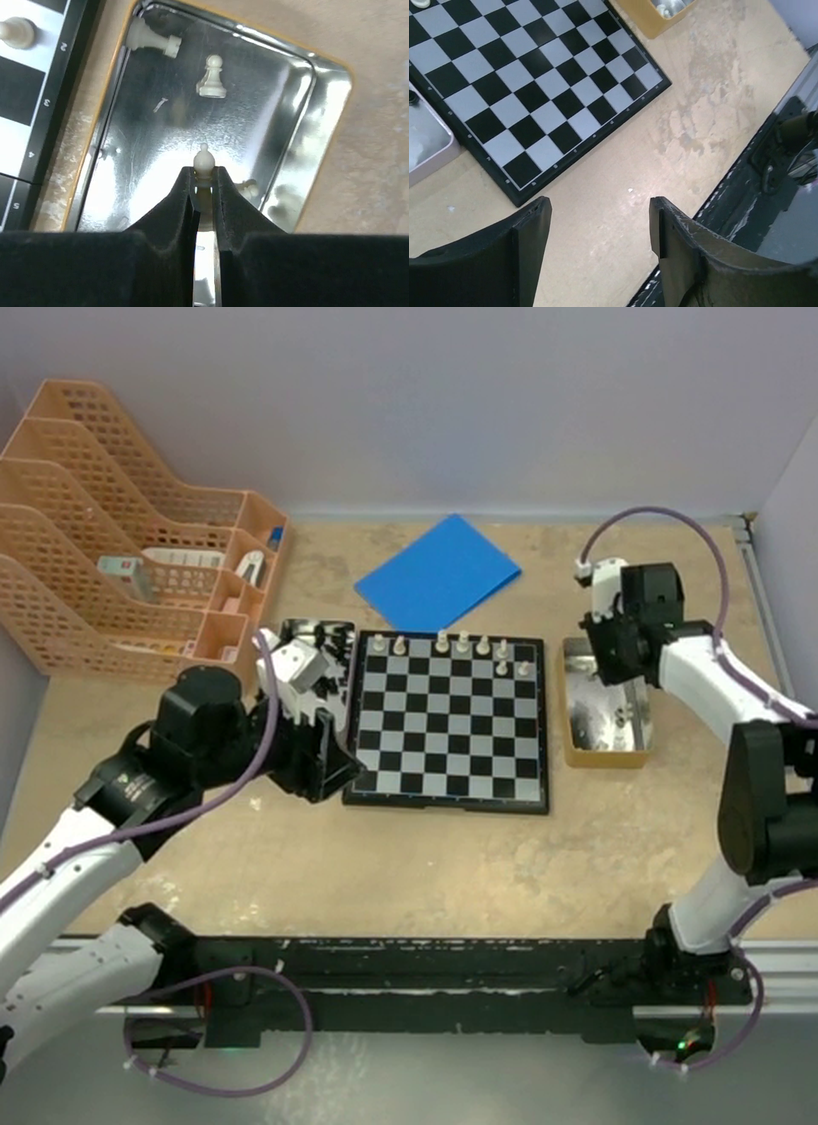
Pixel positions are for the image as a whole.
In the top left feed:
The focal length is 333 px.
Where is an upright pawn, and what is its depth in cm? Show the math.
Position in the image: (212, 76)
Edges: (211, 54), (211, 97)
Apparent span = 97 - 54 = 43 px
True span ~ 2.5 cm
Depth = focal length * true span / apparent span = 333 * 2.5 / 43 = 19.4 cm
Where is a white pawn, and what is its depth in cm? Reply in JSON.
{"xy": [204, 158], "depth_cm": 14.0}
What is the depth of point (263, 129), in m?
0.21
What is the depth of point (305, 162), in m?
0.19
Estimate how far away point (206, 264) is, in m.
0.23
